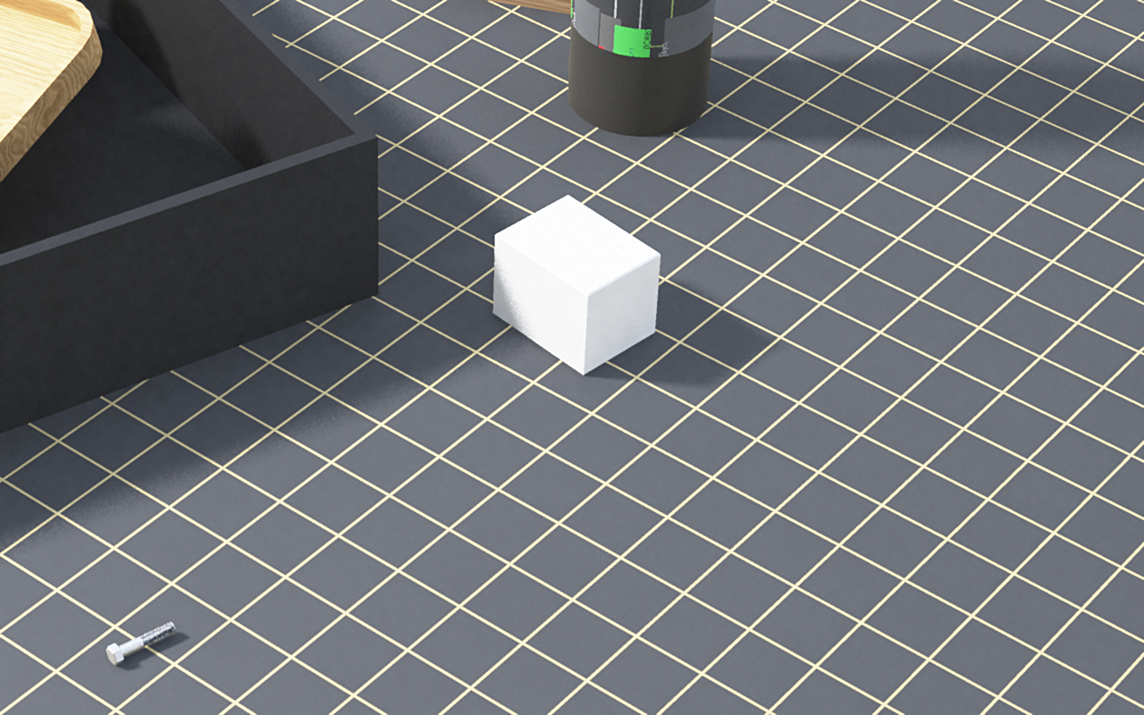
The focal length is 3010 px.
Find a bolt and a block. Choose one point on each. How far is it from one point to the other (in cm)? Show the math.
Bolt: pixel (138, 643), depth ≈ 101.5 cm
Block: pixel (576, 284), depth ≈ 112.0 cm
Gap in the image plane ≈ 19.3 cm
Depth gap = 112.0 - 101.5 = 10.5 cm
Total distance = sqrt(gap in the image plane^2 + depth gap^2) = sqrt(19.3^2 + 10.5^2) = 22.0 cm
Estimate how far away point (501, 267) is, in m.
1.149
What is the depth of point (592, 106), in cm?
126.3
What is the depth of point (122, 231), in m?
1.081
